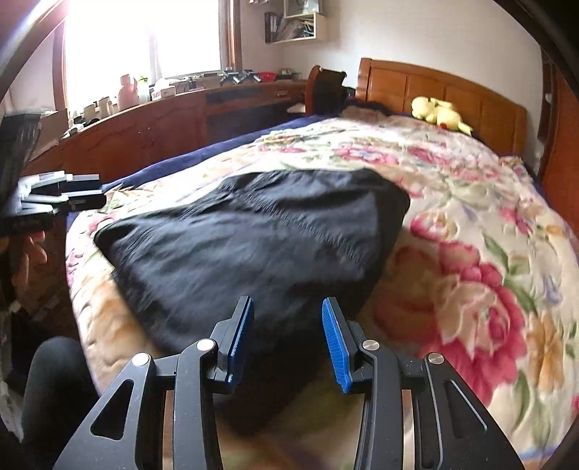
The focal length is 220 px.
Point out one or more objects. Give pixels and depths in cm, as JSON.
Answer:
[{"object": "long wooden desk", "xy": [152, 123], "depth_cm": 85.7}]

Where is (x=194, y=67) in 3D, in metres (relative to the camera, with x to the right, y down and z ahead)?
(-0.725, -1.374, 1.225)

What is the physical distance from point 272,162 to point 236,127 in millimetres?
916

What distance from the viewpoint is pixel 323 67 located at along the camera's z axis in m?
1.516

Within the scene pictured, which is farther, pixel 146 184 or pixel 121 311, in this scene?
pixel 146 184

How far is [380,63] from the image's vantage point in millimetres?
1217

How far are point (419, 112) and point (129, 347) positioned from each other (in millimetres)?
1783

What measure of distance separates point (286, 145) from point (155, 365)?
2.734 ft

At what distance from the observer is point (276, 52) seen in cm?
156.1

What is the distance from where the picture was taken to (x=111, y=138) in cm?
72.6

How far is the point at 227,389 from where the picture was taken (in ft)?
0.203

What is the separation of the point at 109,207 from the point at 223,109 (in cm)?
103.8

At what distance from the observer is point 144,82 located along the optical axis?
37.12 inches

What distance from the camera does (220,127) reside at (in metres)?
1.245

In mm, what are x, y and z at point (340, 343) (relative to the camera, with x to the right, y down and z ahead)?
(20, 37, 76)

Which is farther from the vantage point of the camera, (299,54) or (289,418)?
(299,54)

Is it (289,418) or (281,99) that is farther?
(281,99)

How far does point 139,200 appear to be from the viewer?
483 millimetres
